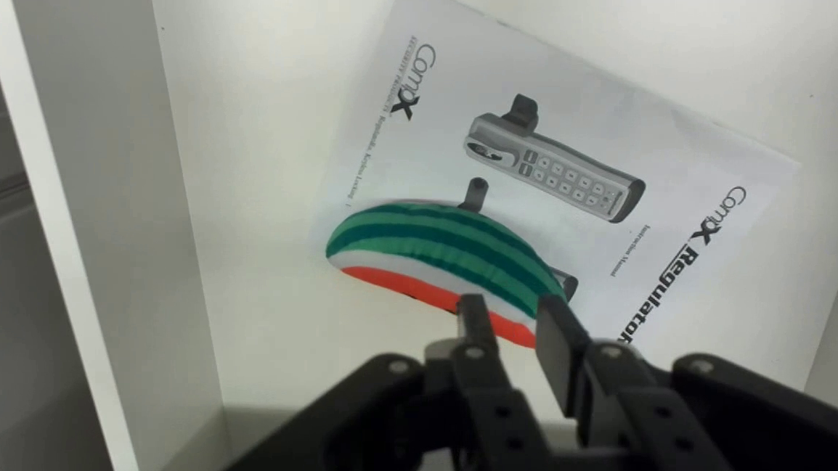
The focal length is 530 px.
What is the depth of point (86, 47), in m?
0.227
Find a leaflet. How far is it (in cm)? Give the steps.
Location: (598, 130)
Endpoints: (350, 110), (706, 274)
Apparent size = √((706 − 350)² + (274 − 110)²) = 392 px
Real size ≈ 21.5 cm
Distance from the camera = focal length × real size / apparent size = 530 × 21.5 / 392 = 29.1 cm
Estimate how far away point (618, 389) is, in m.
0.108
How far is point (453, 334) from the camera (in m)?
0.327
